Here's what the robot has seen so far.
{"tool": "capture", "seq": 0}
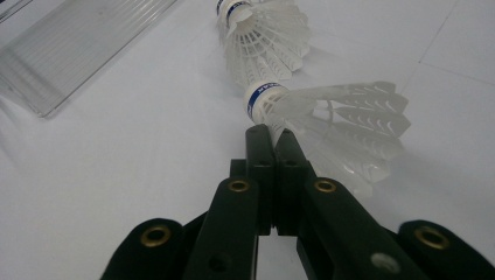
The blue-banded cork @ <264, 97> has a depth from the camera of 13.5 centimetres.
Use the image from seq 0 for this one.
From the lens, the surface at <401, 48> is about 19.0 centimetres away.
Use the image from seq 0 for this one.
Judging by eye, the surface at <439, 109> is 16.2 centimetres from the camera.
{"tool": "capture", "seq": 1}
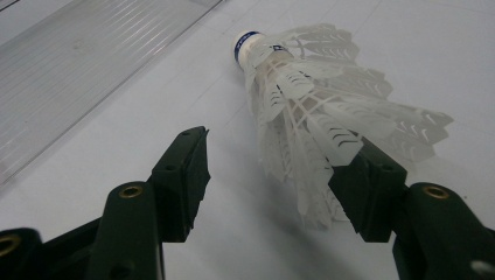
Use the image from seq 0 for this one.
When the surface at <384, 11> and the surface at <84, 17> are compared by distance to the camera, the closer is the surface at <384, 11>.
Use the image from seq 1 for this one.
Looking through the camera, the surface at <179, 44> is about 20.6 centimetres away.
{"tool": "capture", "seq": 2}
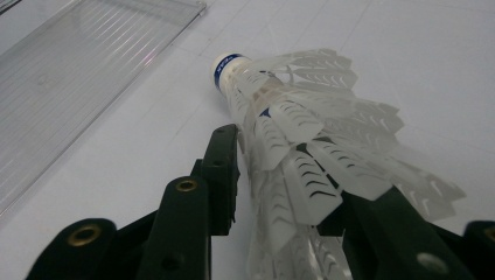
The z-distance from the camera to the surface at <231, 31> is 19.5 centimetres.
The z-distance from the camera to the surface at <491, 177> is 11.2 centimetres.
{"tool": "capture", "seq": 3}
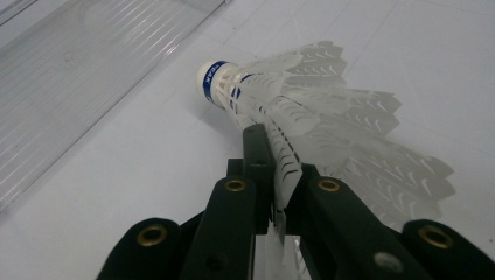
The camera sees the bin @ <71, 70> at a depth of 20.0 centimetres.
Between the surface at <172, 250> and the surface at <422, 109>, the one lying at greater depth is the surface at <422, 109>.
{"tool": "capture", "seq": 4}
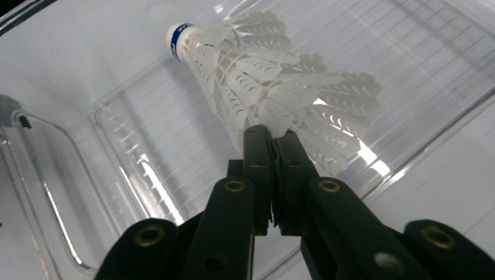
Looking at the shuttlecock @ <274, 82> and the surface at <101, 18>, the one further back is the surface at <101, 18>.
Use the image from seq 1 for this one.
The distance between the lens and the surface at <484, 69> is 15.3 centimetres.
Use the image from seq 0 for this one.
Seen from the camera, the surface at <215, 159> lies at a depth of 17.6 centimetres.
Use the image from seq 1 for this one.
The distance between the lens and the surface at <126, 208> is 6.2 centimetres.
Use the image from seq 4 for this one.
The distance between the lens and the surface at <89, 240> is 16.3 centimetres.
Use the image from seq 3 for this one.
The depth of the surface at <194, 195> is 13.7 centimetres.
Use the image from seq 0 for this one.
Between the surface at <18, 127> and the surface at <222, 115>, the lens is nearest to the surface at <222, 115>.
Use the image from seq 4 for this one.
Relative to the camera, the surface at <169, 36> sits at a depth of 16.0 centimetres.
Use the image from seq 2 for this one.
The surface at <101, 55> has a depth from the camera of 20.6 centimetres.
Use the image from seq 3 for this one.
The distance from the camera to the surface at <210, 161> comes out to 14.6 centimetres.
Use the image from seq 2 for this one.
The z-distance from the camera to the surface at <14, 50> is 23.2 centimetres.
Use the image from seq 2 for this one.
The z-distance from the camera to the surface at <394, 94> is 14.1 centimetres.
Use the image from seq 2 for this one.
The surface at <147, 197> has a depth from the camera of 13.6 centimetres.
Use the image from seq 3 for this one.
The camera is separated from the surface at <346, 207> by 6.3 centimetres.
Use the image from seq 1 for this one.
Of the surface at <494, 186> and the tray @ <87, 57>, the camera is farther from the tray @ <87, 57>.
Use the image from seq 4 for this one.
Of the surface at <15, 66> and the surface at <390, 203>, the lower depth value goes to the surface at <390, 203>.
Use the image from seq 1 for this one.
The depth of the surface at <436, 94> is 14.9 centimetres.
